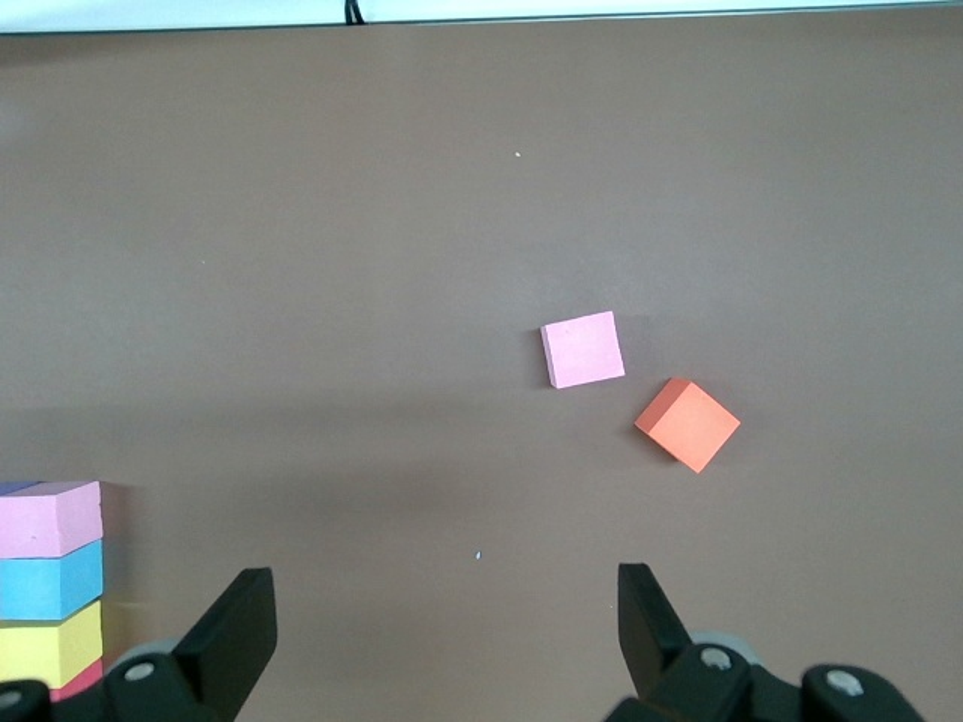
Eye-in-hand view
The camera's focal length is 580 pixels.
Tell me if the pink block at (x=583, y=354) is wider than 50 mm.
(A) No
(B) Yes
(B)
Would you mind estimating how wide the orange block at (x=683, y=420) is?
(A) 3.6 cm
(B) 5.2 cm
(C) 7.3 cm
(C)
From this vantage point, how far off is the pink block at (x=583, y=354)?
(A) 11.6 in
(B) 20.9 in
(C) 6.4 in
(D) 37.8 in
(B)
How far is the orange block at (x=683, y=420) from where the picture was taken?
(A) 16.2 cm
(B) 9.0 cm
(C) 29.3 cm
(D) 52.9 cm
(D)
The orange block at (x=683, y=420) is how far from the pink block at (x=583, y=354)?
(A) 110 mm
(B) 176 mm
(A)
